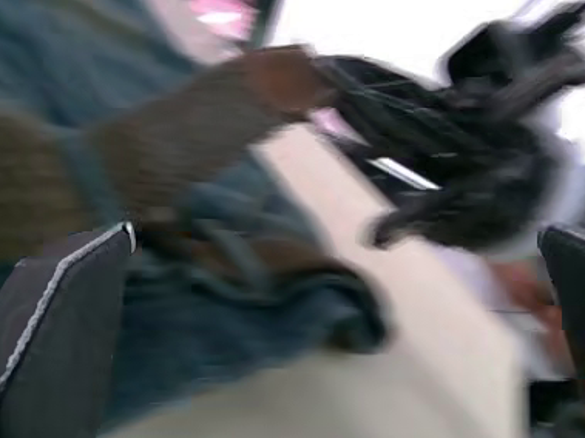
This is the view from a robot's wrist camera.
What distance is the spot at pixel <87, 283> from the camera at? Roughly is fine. 8 centimeters
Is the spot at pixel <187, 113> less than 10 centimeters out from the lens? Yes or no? no
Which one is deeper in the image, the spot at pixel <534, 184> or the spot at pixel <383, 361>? the spot at pixel <383, 361>
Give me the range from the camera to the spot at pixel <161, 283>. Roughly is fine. 23 centimeters
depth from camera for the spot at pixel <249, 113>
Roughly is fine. 22 centimeters
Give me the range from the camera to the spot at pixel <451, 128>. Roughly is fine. 25 centimeters
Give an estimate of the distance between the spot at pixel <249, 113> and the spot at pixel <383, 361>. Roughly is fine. 20 centimeters
